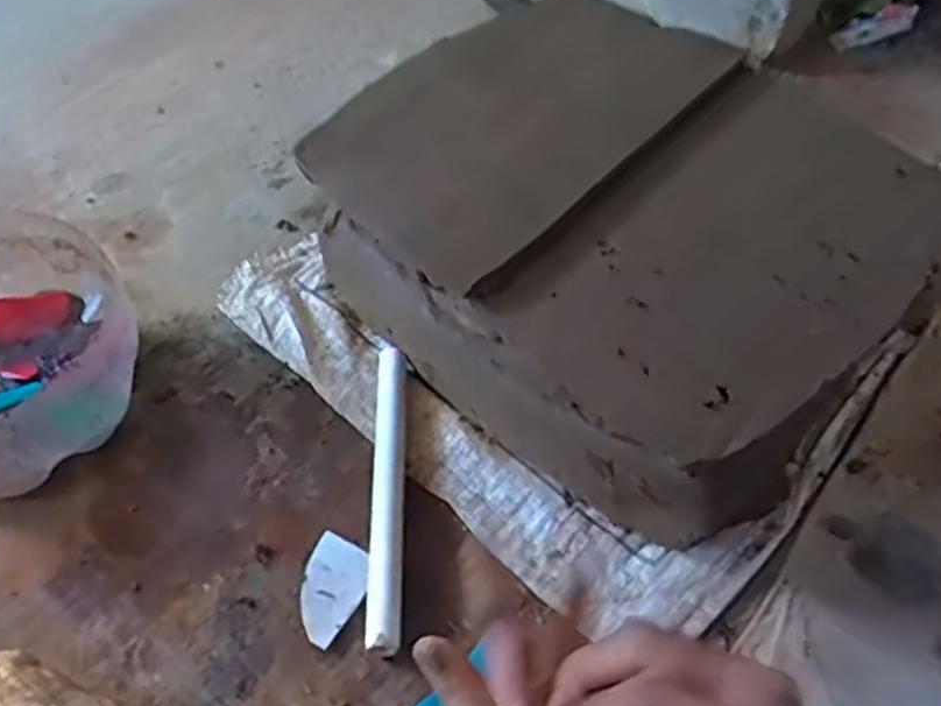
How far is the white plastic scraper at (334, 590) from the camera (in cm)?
64.1
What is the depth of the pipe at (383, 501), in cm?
68.4
